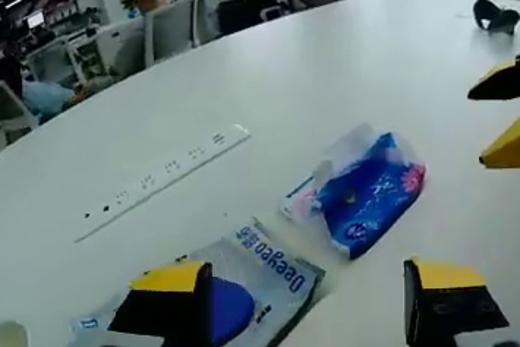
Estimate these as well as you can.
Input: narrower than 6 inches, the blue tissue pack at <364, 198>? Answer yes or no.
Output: Yes
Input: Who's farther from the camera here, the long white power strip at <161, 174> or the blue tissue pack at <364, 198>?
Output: The long white power strip
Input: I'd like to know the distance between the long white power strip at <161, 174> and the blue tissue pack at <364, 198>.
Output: Approx. 10.7 inches
